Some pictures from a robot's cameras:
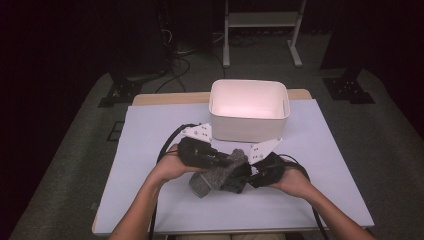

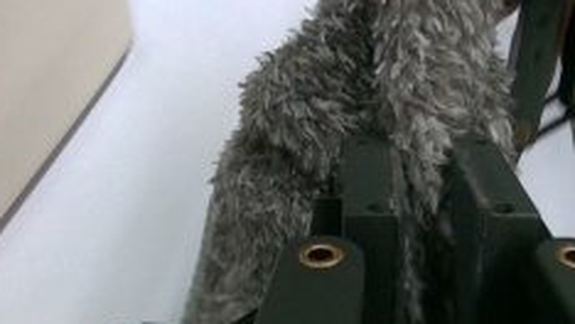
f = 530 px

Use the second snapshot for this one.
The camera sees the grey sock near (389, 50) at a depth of 3.7 in.
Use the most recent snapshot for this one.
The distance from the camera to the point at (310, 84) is 4.0 in.
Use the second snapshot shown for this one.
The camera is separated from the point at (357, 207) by 2.9 in.
